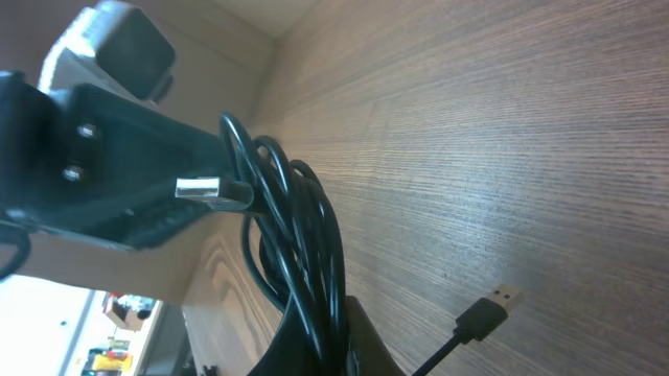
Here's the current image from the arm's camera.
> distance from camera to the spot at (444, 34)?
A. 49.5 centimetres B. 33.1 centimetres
B.
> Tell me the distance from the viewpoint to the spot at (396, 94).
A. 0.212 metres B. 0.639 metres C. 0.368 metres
C.
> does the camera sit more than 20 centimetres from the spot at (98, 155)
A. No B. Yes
A.
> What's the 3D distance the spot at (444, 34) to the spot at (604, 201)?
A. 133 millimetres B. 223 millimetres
B.
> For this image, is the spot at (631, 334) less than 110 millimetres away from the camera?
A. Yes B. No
B.
